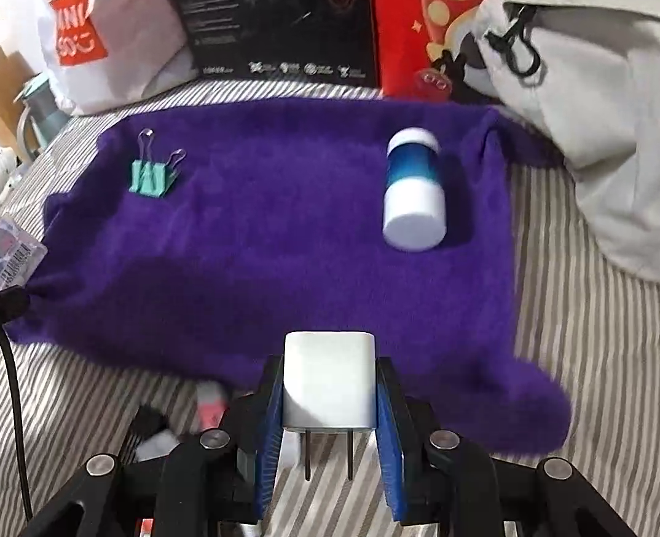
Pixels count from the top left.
Prompt: How far is the surface at 457,175 from where the picture was taken (inches)?
Response: Around 9.9 inches

Prompt: Looking at this photo, what's the depth of the blue-and-white bottle @ 413,198 (inches)?
Response: Around 8.0 inches

Prompt: What distance is the teal binder clip @ 152,176 from the camera at (inches)?
Response: Around 11.0 inches

